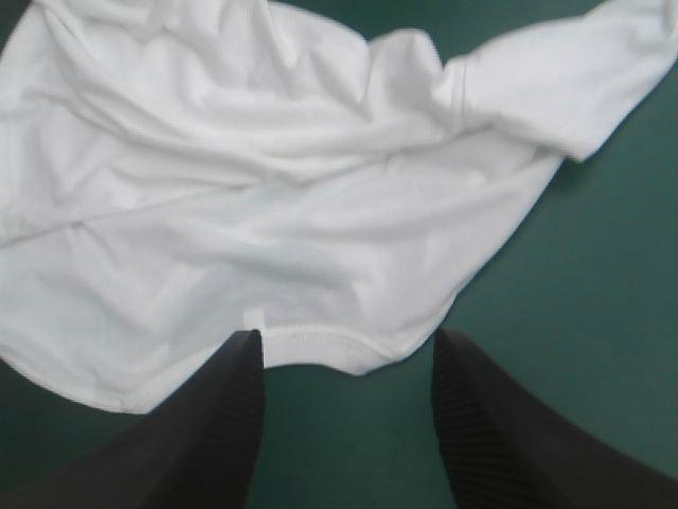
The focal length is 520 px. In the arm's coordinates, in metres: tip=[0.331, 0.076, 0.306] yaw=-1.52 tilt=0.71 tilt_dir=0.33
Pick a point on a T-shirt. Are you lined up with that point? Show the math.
T-shirt: at (265, 190)
Where the gripper would land if lowered vertically: (415, 389)
Offset right in the picture ≈ -0.107 m
Offset up in the picture ≈ 0.139 m
Picture right, in the arm's axes = (cos(yaw), sin(yaw)) = (cos(-1.52), sin(-1.52)) = (0.051, -0.999)
Picture up, in the arm's axes = (-sin(yaw), cos(yaw)) = (0.999, 0.051)
Move = offset right × picture right + offset up × picture up = -0.107 × (0.051, -0.999) + 0.139 × (0.999, 0.051) = (0.133, 0.114) m
Target = tip + move = (0.331, 0.076) + (0.133, 0.114) = (0.464, 0.190) m
Length of the move = √(0.133² + 0.114²) = 0.175 m
Lined up (within 0.02 m)? 0.175 ≥ 0.02, so no
